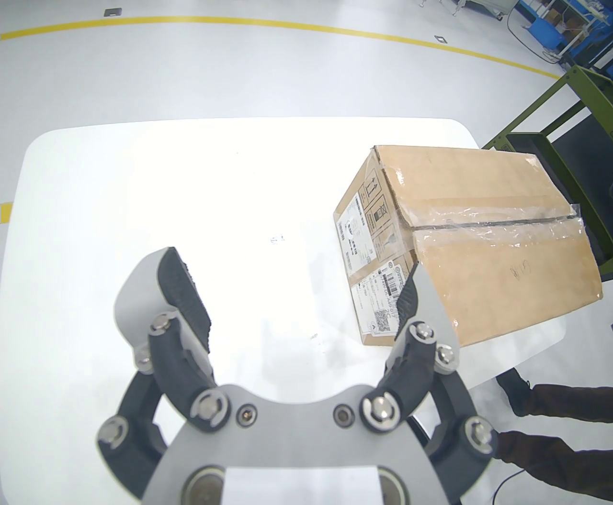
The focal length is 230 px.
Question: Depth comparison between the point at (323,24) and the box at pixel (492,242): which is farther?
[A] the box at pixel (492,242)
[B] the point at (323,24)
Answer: B

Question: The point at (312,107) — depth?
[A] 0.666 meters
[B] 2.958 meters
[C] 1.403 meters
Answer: C

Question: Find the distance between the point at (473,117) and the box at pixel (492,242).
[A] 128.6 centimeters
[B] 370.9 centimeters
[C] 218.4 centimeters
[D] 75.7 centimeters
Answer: C

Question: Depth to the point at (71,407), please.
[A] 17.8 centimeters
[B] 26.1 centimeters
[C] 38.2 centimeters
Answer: B

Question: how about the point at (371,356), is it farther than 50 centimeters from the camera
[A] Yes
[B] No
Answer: B

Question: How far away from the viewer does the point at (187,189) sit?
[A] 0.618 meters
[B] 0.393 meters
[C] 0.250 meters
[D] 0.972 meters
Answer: B

